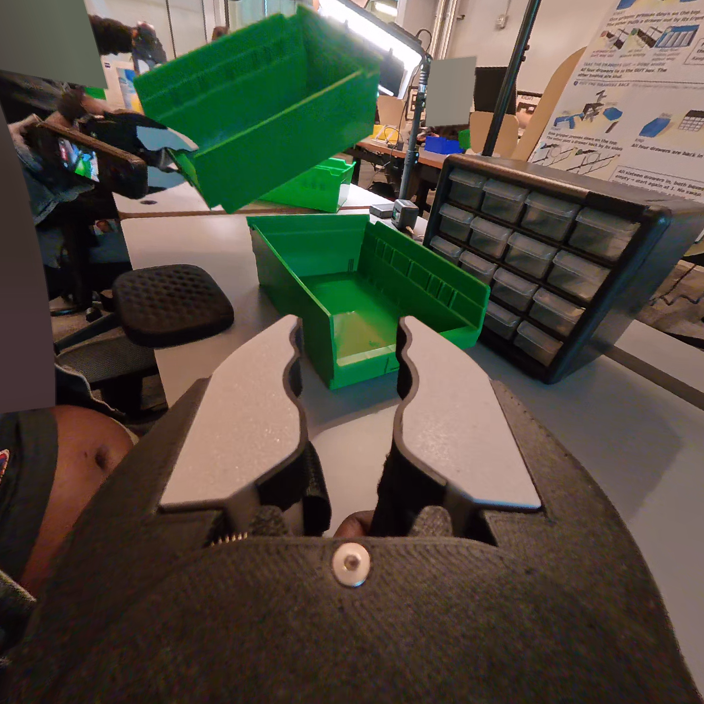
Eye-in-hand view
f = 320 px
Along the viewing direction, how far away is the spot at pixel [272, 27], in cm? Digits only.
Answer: 47.5
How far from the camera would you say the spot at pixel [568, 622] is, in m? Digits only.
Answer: 0.046
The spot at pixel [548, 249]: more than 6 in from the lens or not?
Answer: Yes.
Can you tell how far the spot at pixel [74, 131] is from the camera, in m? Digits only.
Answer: 0.344
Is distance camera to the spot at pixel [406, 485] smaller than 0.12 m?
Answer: Yes.
